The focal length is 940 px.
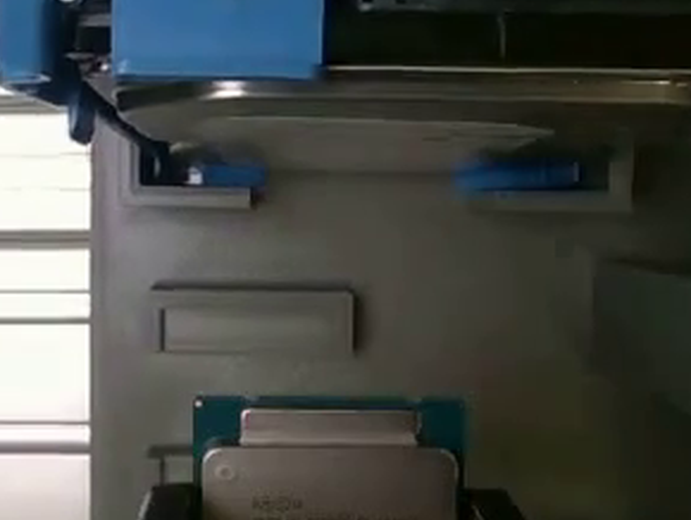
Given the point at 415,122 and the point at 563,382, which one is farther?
the point at 563,382

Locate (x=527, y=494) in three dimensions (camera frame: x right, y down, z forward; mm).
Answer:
(52, 68, 279)

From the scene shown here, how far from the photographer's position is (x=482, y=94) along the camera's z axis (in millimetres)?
125

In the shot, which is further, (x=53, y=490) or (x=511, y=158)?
(x=53, y=490)

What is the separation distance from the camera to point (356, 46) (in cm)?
11.9

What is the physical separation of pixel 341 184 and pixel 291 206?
15 millimetres

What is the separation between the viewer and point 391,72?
0.120 m

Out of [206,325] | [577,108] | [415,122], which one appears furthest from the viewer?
[206,325]

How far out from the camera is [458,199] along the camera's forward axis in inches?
10.66

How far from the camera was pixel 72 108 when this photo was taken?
0.134 m

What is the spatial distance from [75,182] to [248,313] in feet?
0.216

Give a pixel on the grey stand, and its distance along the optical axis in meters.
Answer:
(391, 263), 0.271 meters

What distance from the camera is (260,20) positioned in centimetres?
11.2

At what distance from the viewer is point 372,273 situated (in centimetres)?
27.1

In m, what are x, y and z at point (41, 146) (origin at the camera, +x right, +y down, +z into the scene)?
(-0.090, -0.033, 0.269)

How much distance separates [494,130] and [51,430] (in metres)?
0.175

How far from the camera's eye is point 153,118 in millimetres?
142
